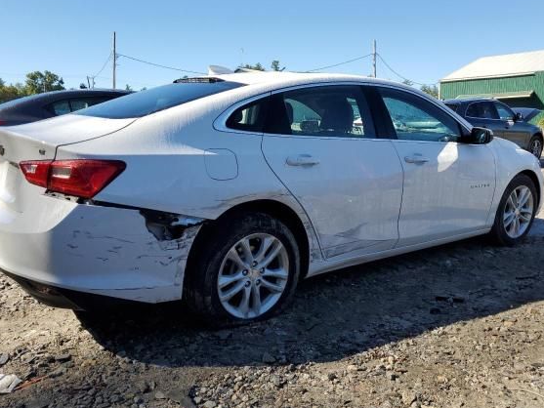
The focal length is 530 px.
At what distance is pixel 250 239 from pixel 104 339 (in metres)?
1.05

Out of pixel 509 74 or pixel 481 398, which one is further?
pixel 509 74

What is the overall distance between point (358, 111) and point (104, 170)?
6.55 feet

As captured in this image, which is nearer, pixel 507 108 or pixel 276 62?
pixel 507 108

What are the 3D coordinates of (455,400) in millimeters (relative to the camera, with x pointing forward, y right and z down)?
(2543, 893, 957)

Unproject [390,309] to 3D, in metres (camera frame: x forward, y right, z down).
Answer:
(3.64, 0.82, 0.74)

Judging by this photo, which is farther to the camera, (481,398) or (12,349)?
(12,349)

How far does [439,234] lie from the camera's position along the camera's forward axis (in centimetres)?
436

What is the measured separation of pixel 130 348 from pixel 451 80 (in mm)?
49171

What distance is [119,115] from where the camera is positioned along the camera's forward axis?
10.6 ft

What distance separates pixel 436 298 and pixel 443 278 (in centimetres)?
47

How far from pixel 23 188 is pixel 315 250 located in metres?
1.82

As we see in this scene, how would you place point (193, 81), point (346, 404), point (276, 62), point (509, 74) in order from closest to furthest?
point (346, 404) → point (193, 81) → point (509, 74) → point (276, 62)

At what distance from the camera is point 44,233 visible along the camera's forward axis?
270 cm

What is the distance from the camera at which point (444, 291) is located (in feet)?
13.1

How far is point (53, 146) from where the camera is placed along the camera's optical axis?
278 centimetres

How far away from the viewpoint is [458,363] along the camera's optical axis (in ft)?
9.53

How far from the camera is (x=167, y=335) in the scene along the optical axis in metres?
3.21

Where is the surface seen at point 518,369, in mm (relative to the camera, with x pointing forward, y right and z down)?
(2842, 1341, 902)

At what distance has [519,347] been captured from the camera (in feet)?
10.1

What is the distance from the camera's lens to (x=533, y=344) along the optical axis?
3.15 meters

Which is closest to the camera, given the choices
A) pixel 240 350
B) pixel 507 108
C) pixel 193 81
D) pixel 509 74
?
pixel 240 350

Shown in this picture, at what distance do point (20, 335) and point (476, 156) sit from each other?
150 inches
